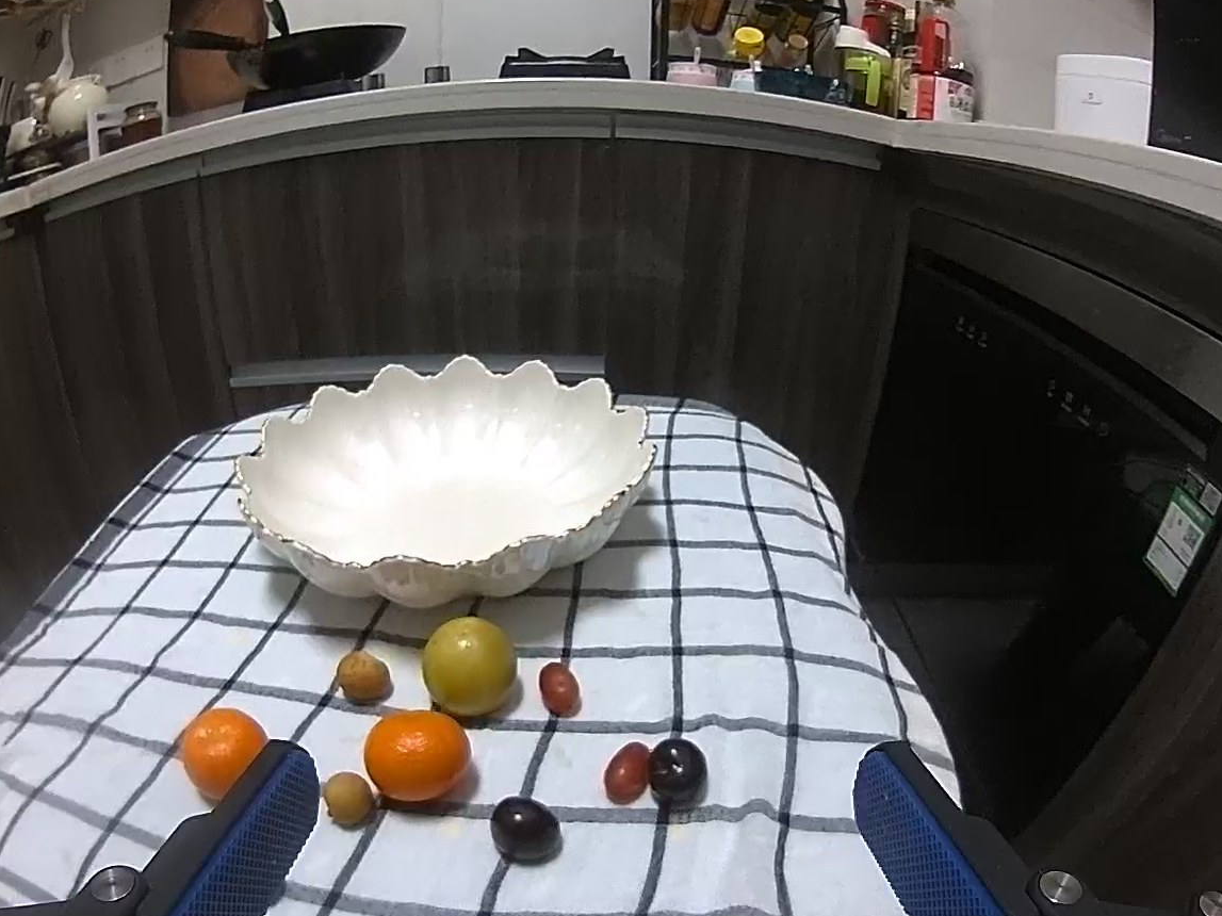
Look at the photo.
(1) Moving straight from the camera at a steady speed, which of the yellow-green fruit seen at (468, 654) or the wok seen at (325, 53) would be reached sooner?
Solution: the yellow-green fruit
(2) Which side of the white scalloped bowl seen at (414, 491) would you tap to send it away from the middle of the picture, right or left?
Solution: right
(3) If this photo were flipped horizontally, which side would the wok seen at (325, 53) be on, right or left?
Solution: right
